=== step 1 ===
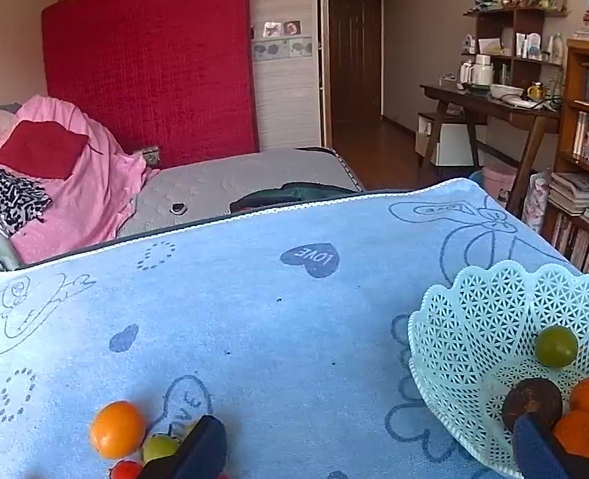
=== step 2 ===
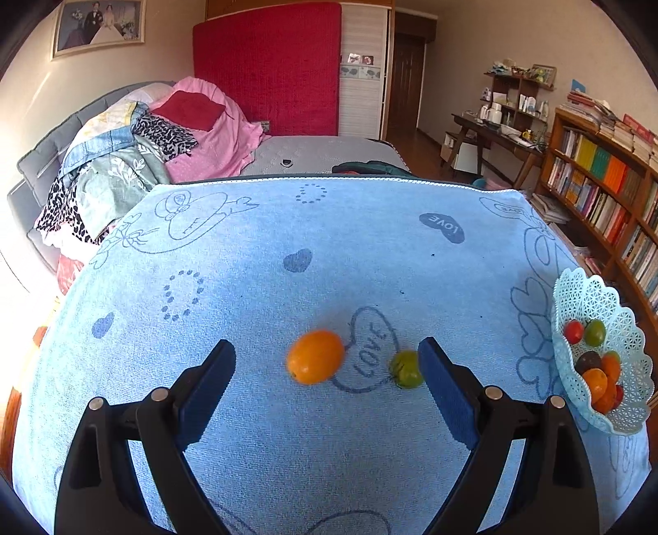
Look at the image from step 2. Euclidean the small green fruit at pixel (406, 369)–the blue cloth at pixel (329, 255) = 15.6 centimetres
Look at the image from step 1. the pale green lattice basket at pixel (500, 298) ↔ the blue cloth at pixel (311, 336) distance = 16.2 centimetres
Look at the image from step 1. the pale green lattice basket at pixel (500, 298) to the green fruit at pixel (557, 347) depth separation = 5.1 centimetres
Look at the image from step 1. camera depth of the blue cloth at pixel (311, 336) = 32.0 centimetres
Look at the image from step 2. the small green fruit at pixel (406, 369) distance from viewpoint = 16.4 centimetres
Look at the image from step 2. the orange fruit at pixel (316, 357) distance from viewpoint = 16.6 centimetres
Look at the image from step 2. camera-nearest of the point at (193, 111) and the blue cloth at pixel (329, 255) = the blue cloth at pixel (329, 255)
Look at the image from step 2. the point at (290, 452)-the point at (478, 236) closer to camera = the point at (290, 452)
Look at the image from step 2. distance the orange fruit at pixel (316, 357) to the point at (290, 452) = 7.2 centimetres
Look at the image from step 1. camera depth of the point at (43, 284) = 46.2 centimetres
